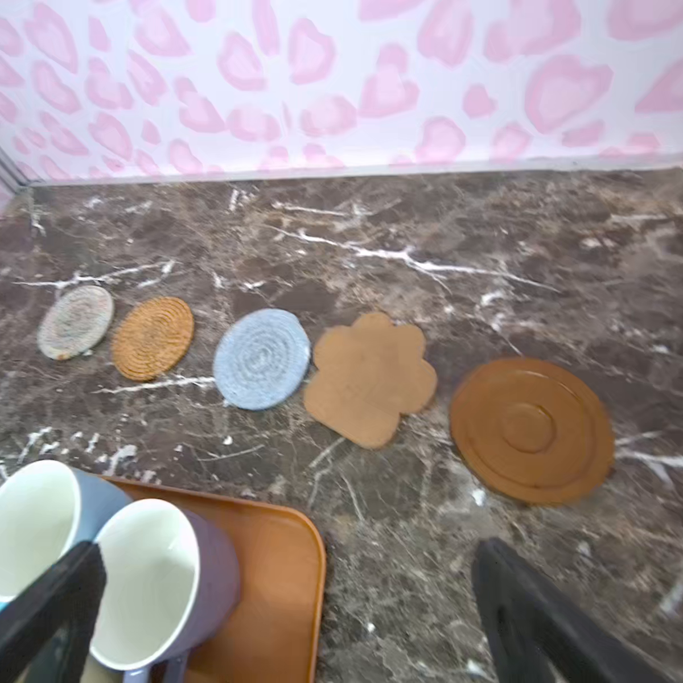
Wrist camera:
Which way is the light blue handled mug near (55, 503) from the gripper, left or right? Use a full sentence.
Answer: The lateral correction needed for the light blue handled mug near (55, 503) is to the left.
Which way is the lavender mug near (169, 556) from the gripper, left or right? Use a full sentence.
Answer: The lateral correction needed for the lavender mug near (169, 556) is to the left.
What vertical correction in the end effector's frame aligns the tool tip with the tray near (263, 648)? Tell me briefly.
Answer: It's 22.5 cm down in the gripper's frame.
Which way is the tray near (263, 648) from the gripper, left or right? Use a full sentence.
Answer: The lateral correction needed for the tray near (263, 648) is to the left.
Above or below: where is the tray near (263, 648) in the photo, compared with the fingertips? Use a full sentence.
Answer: In the photo, the tray near (263, 648) is below the fingertips.
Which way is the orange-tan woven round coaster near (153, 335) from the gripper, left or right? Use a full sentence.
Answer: The lateral correction needed for the orange-tan woven round coaster near (153, 335) is to the left.
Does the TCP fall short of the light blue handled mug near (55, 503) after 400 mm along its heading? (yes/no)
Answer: No
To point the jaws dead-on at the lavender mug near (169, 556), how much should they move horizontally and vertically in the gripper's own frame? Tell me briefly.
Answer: You'd move 9.2 cm left and 20.0 cm down.
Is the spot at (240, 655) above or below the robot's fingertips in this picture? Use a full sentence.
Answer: In the picture, the spot at (240, 655) is below the robot's fingertips.
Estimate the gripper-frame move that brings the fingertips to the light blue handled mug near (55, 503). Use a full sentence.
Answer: Move the gripper 18.7 cm left, 16.7 cm down and 16.7 cm forward.
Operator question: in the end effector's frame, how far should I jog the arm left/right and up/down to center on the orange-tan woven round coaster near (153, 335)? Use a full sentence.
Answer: It's 15.0 cm left and 11.1 cm down in the gripper's frame.
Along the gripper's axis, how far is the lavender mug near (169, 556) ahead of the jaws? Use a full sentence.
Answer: Measured along the approach axis, the fingertips are short of the lavender mug near (169, 556) by 14.5 cm.
